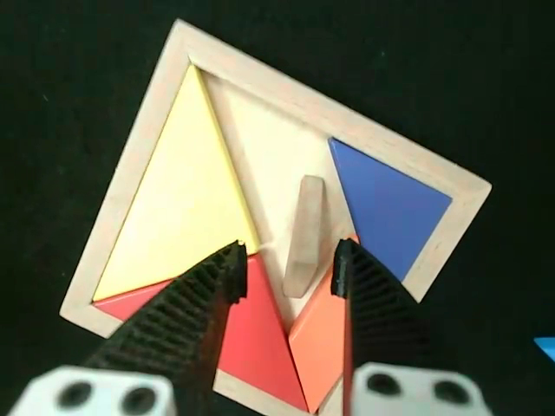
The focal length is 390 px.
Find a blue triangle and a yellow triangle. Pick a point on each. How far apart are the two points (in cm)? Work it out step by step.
Blue triangle: pixel (395, 210), depth ≈ 14.7 cm
Yellow triangle: pixel (187, 211), depth ≈ 15.1 cm
Gap across the image ≈ 7.8 cm
Depth gap = 15.1 - 14.7 = 0.4 cm
Distance = √(gap across the image² + depth gap²) = √(7.8² + 0.4²) = 7.8 cm
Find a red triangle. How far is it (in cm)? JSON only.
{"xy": [255, 355], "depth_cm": 15.9}
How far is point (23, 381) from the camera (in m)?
0.176
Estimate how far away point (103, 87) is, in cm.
14.7
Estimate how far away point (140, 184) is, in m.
0.150
